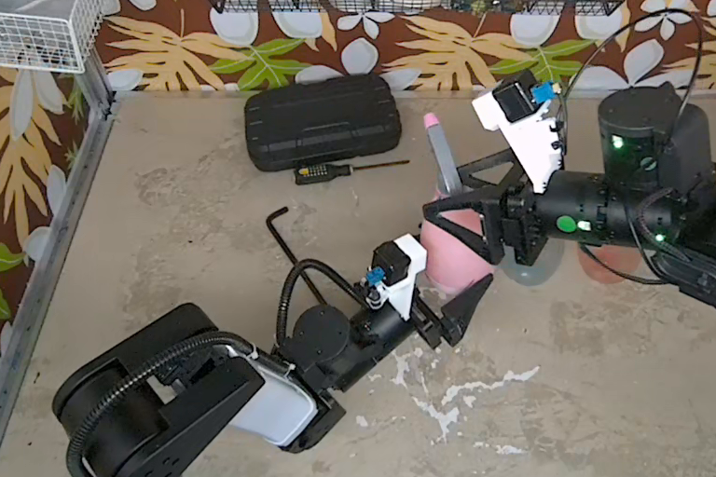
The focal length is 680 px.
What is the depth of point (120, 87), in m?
1.264
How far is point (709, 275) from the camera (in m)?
0.448
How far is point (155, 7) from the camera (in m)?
1.125
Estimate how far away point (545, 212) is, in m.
0.545
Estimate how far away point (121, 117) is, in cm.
120.9
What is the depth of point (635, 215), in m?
0.509
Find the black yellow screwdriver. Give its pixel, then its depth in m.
(309, 173), 1.095 m
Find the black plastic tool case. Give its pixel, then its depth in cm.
(340, 116), 112.9 cm
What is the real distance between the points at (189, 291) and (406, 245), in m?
0.442
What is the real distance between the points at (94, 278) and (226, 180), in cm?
24.6
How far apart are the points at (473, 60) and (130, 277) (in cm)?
66.8
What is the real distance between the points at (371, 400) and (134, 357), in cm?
44.6
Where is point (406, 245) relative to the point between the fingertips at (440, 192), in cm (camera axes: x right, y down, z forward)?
-2.9, 5.6, 6.7
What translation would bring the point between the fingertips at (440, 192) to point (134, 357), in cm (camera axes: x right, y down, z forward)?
-23.5, 11.8, -11.5
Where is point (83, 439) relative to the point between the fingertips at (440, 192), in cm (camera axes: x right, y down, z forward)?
-24.8, 15.6, -17.0
